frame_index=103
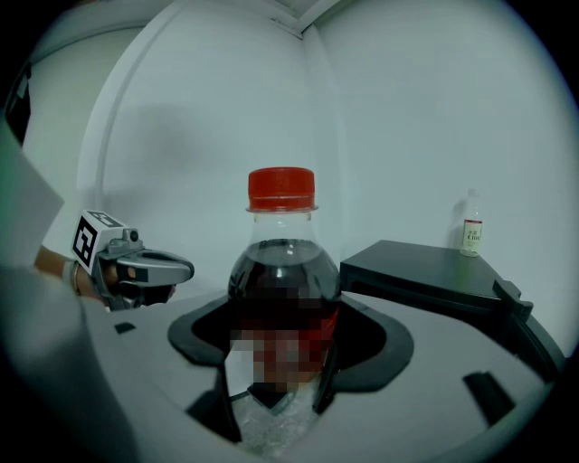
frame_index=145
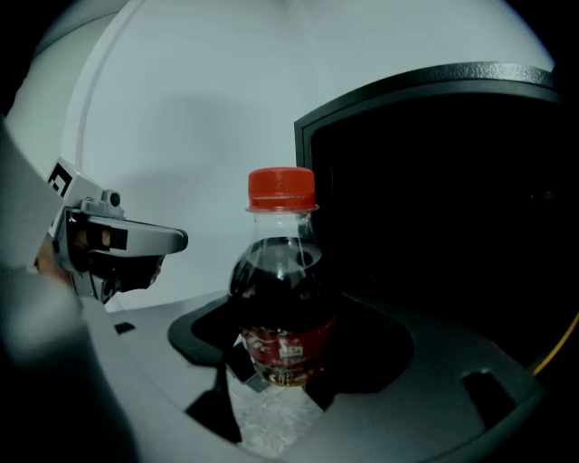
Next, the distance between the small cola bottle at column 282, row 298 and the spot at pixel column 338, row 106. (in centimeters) The Euclidean distance from the small cola bottle at column 282, row 298 to the spot at pixel column 338, row 106 measures 20.1cm.
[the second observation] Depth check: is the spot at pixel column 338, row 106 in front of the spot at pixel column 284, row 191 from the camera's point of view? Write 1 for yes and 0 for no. 0
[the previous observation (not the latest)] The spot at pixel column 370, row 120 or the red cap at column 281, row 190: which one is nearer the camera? Of the spot at pixel column 370, row 120 and the red cap at column 281, row 190, the one in front from the camera's view is the red cap at column 281, row 190.
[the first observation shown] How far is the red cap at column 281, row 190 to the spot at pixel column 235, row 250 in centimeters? Measured in 3D, the distance from the red cap at column 281, row 190 to the spot at pixel column 235, row 250 is 48.6cm.
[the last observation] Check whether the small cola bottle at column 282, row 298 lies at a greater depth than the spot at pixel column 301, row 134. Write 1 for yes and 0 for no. 0
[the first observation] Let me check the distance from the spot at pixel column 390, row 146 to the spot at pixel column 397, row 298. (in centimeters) In the real scene, the spot at pixel column 390, row 146 and the spot at pixel column 397, row 298 are separated by 56.8cm, point to point.
